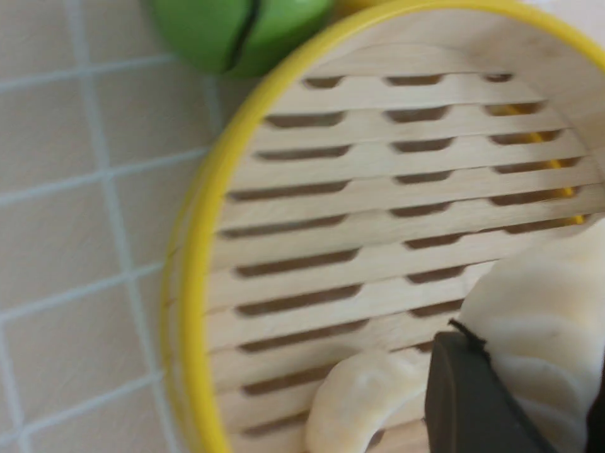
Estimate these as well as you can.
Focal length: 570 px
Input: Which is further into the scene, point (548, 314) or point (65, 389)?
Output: point (65, 389)
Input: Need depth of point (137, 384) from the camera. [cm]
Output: 22.9 cm
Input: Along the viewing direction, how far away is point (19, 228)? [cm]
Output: 22.7 cm
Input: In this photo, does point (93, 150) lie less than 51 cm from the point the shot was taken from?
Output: yes
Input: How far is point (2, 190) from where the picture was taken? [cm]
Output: 22.8 cm
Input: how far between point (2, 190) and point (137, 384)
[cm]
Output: 9.5 cm
